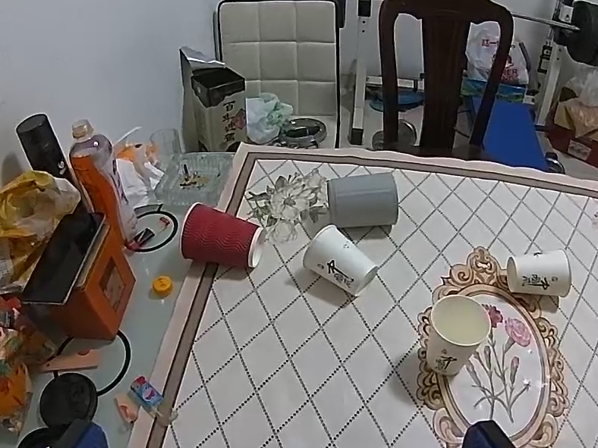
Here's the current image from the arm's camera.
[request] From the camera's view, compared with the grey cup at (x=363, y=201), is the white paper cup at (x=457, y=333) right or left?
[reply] right
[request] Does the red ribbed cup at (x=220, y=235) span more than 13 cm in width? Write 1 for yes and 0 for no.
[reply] 0
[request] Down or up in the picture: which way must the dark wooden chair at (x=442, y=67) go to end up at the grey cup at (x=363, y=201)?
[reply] down
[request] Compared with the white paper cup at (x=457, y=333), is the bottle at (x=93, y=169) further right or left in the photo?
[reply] left
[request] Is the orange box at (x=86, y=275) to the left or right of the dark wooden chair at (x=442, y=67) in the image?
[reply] left
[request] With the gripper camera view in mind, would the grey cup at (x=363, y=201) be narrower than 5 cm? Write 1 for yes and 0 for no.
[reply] 0
